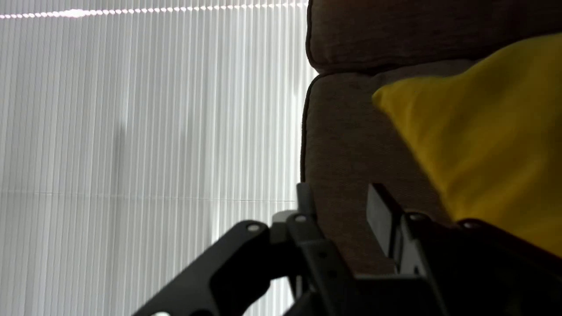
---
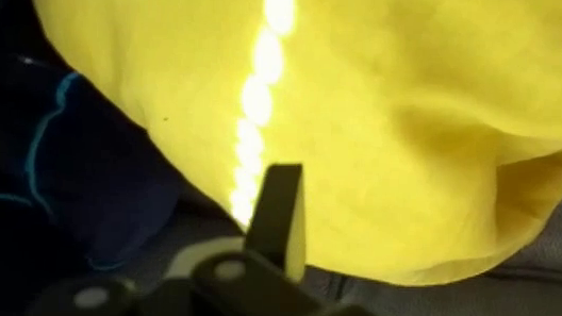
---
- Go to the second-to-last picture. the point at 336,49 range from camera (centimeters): 48.6
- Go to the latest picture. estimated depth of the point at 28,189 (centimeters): 50.0
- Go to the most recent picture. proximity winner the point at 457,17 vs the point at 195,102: point at 457,17
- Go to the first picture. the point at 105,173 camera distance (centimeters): 93.6
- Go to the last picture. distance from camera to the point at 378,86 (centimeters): 24.2
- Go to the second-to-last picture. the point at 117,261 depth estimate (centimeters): 90.5
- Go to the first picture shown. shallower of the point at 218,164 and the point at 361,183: point at 361,183
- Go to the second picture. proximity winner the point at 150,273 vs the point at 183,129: point at 183,129
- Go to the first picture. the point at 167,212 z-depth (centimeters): 90.3
